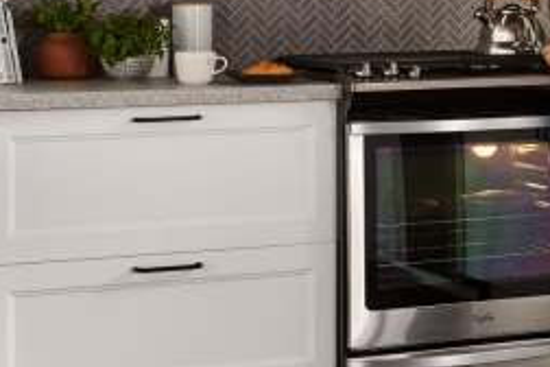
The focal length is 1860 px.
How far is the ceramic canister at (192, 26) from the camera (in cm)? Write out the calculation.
Edges: (191, 1), (191, 51)
True size ≈ 13.3 cm
Size in pixels = 51 − 1 = 50 px
Depth = focal length × true size / size in pixels = 1860 × 13.3 / 50 = 494.8 cm
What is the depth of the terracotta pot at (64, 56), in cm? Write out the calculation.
Edges: (34, 60), (94, 60)
True size ≈ 15.3 cm
Size in pixels = 94 − 34 = 60 px
Depth = focal length × true size / size in pixels = 1860 × 15.3 / 60 = 474.3 cm
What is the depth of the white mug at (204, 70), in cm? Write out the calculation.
Edges: (173, 67), (228, 65)
True size ≈ 13.5 cm
Size in pixels = √((228 − 173)² + (67 − 65)²) = 55 px
Depth = focal length × true size / size in pixels = 1860 × 13.5 / 55 = 456.5 cm
